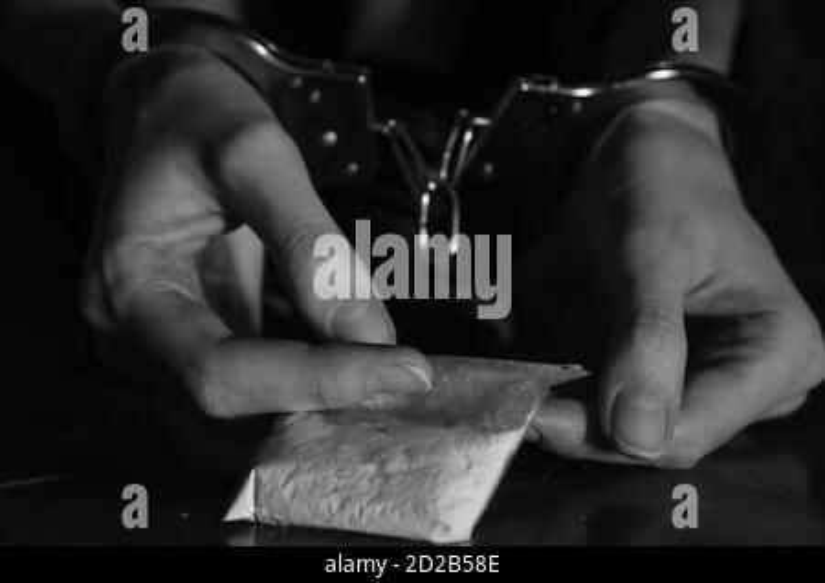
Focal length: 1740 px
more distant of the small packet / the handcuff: the handcuff
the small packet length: 10.1 centimeters
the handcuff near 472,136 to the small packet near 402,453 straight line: 16.9 centimeters
